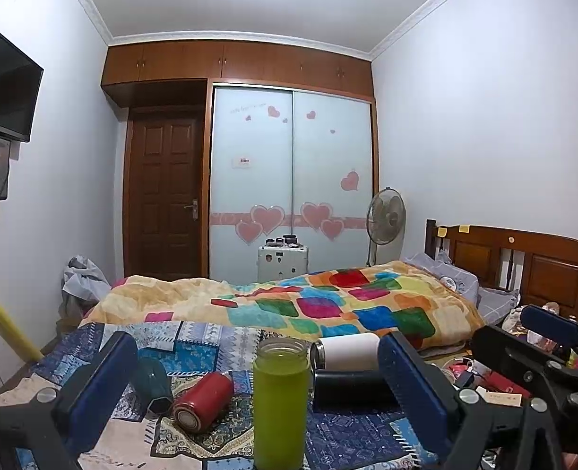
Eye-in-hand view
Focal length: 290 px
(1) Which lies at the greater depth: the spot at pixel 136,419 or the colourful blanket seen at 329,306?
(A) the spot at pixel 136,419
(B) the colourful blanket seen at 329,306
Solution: (B)
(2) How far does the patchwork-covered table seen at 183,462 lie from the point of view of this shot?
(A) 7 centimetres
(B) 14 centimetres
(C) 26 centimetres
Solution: (C)
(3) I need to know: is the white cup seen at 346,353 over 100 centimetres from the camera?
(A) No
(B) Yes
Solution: (A)
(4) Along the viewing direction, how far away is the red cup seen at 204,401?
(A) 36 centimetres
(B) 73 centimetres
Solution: (A)
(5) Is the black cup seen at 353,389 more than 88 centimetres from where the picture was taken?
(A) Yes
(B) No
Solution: (B)
